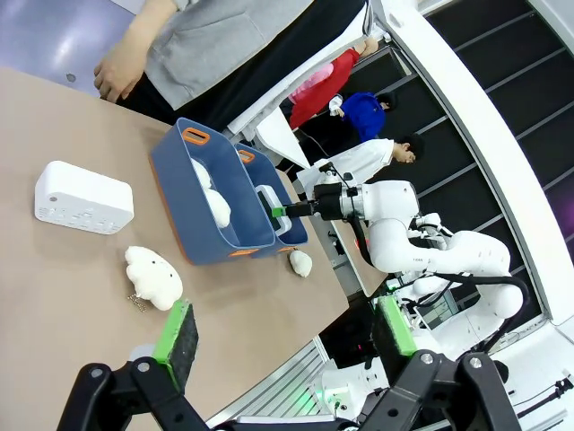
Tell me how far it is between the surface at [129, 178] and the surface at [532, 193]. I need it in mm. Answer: ~4519 millimeters
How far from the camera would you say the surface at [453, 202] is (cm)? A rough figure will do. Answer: ~402 centimeters
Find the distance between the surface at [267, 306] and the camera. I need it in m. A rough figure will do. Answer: ~0.70 meters
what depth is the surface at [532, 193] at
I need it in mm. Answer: ~3383 millimeters
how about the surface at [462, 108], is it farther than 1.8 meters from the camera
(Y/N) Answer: Y
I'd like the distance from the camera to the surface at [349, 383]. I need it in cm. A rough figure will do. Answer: ~95 centimeters
